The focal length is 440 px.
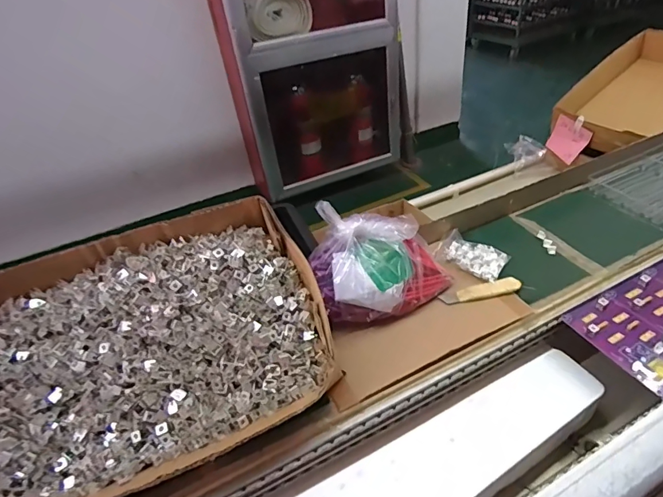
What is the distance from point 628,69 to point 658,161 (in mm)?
423

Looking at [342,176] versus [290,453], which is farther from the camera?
[342,176]

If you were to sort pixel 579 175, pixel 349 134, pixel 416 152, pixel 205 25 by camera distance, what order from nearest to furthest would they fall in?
pixel 579 175 < pixel 205 25 < pixel 349 134 < pixel 416 152

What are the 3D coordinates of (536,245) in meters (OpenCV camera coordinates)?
(0.319, -0.004, 0.651)

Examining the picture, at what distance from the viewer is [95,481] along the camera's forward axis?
0.439 metres

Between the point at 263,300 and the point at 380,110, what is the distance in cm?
190.3

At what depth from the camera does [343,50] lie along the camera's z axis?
2.061 meters

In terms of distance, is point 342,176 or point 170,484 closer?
point 170,484

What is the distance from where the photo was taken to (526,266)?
0.615 meters

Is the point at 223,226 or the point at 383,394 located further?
the point at 223,226

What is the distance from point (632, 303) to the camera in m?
0.546

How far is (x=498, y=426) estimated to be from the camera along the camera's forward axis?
49.0 cm

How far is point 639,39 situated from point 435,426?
1.158m

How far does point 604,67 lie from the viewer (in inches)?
40.40

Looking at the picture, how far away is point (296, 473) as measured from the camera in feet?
1.536

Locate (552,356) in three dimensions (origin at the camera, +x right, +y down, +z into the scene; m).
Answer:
(0.298, 0.145, 0.558)

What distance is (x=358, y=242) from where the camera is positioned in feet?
1.807

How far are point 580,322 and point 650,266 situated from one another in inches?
6.56

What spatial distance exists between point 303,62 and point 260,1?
0.316m

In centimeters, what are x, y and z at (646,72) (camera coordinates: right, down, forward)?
(80.8, -45.1, 106.0)

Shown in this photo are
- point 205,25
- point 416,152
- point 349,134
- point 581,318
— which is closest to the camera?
point 581,318

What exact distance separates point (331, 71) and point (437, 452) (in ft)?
6.454

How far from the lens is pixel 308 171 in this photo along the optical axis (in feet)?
7.877
